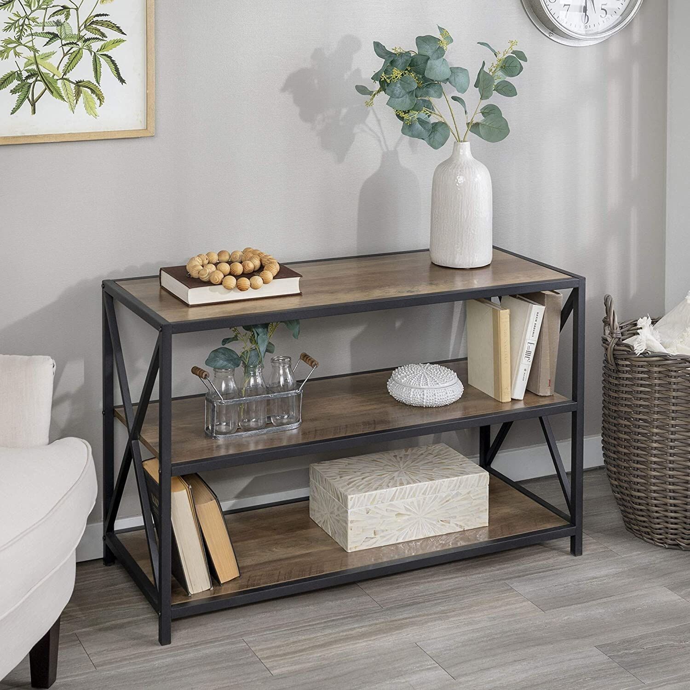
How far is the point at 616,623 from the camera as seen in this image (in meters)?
2.21

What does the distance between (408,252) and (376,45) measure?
558 millimetres

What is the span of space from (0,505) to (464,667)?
3.28 ft

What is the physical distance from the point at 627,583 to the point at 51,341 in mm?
1519

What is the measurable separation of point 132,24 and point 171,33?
0.10 meters

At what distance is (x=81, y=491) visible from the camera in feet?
6.14

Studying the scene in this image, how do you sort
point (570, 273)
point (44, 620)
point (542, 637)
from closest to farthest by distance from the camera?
point (44, 620), point (542, 637), point (570, 273)

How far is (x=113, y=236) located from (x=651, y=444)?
4.70 feet

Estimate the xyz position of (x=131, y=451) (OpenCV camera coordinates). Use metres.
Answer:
(-0.49, 0.25, 2.24)

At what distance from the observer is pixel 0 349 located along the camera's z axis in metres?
2.30

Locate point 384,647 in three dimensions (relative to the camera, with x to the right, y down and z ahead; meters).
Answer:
(0.09, 0.66, 2.12)

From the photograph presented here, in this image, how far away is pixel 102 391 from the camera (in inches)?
94.7

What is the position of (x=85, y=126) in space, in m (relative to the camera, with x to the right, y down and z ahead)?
(-0.60, -0.50, 2.24)

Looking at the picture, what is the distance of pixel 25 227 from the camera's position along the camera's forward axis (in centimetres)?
225

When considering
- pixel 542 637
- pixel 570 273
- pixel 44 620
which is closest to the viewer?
pixel 44 620

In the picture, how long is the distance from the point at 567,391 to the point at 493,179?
0.72 meters

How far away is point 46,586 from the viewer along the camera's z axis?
177 cm

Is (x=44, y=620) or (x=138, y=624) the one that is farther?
(x=138, y=624)

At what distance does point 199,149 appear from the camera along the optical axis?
2.38 m

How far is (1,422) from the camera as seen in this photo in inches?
76.2

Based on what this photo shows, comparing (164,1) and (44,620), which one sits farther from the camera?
(164,1)

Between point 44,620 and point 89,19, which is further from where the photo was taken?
point 89,19

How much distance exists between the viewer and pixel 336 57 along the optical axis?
8.06 ft
